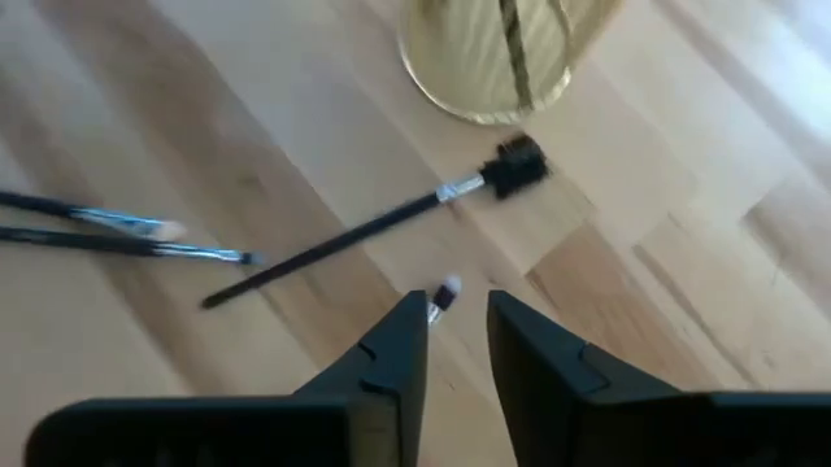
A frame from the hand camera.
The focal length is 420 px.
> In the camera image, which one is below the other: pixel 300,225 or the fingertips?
the fingertips
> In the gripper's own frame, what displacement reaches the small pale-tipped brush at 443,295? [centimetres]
0.3 left, 2.7 down and 5.6 forward
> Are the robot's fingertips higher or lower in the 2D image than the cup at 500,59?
lower
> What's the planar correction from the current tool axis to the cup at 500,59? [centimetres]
2.1 right and 6.3 up
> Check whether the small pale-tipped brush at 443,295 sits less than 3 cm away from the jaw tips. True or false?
false
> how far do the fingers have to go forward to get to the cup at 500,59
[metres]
0.095
